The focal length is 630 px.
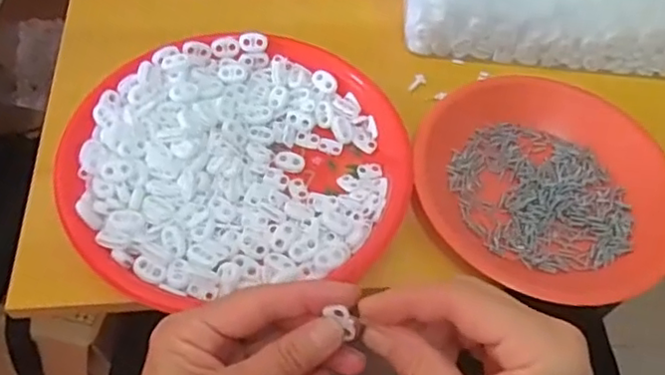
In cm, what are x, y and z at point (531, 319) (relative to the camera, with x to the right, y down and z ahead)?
(7.9, 5.2, 24.9)

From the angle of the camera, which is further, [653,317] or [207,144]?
[653,317]

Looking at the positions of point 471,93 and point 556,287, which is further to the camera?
point 471,93

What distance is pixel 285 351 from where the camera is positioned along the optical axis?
0.28m

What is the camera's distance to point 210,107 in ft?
1.53

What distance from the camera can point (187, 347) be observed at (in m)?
0.28

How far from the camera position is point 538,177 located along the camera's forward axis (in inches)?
18.72

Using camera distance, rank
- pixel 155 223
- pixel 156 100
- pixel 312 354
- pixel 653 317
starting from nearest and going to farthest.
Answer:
pixel 312 354 → pixel 155 223 → pixel 156 100 → pixel 653 317

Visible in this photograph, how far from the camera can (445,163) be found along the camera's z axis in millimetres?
472

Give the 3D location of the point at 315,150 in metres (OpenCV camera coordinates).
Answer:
(-0.013, -0.028, 0.477)

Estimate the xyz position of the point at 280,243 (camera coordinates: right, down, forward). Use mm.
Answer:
(-35, 38, 423)

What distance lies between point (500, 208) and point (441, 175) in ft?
0.16

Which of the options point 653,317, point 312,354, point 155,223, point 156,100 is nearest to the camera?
point 312,354

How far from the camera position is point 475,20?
50.4cm

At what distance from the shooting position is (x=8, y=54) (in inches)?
40.86

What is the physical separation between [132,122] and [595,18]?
1.230ft

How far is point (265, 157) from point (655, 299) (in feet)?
2.52

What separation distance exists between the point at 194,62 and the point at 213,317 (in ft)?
0.85

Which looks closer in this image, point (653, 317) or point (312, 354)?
point (312, 354)

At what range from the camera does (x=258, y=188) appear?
44.4cm

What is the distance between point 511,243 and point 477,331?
7.90 inches

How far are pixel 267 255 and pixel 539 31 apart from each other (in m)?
0.29

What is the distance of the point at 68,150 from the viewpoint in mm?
435
